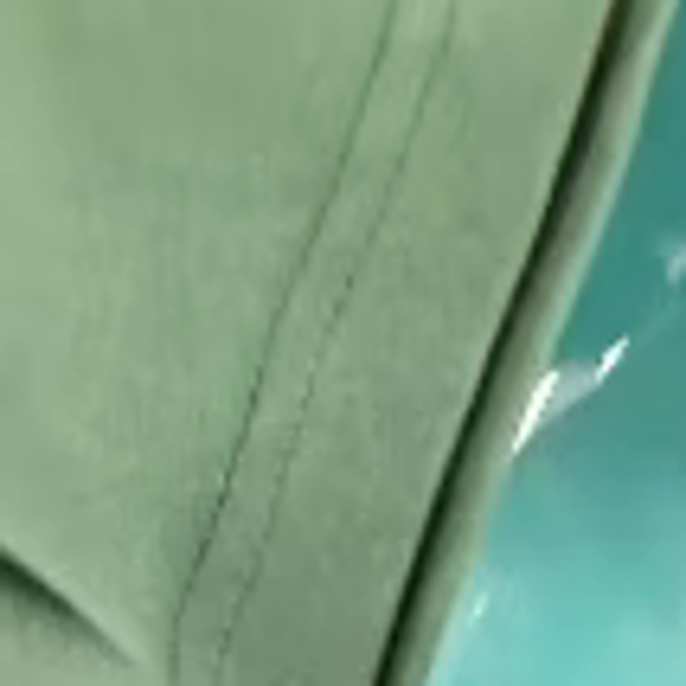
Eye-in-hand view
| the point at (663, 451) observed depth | 0.23 meters |
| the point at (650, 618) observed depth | 0.25 meters |
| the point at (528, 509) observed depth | 0.24 meters |
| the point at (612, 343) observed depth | 0.23 meters |
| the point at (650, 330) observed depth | 0.22 meters |
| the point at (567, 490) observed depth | 0.24 meters |
